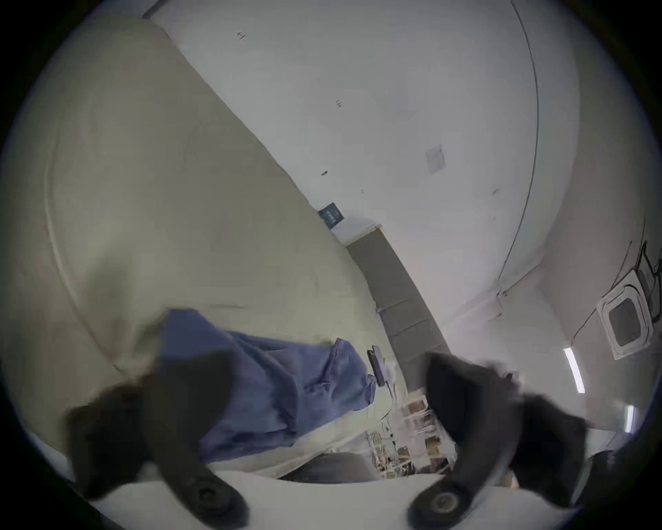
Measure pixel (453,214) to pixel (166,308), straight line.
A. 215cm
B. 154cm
A.
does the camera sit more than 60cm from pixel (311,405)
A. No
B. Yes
A.
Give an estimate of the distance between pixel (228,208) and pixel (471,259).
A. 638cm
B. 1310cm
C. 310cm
C.
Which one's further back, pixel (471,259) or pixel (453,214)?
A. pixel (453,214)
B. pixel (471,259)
B.
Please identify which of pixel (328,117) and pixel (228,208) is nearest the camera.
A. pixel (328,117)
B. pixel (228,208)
B.
